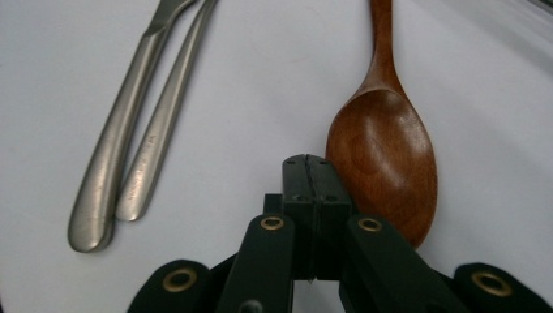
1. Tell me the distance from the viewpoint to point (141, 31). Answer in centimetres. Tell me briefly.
It's roughly 15.8 centimetres from the lens.
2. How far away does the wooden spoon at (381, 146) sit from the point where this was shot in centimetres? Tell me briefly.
8.5 centimetres from the camera.
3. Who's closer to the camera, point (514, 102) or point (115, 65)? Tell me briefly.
Point (514, 102) sits closer.
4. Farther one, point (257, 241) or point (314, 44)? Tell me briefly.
Looks like point (314, 44).
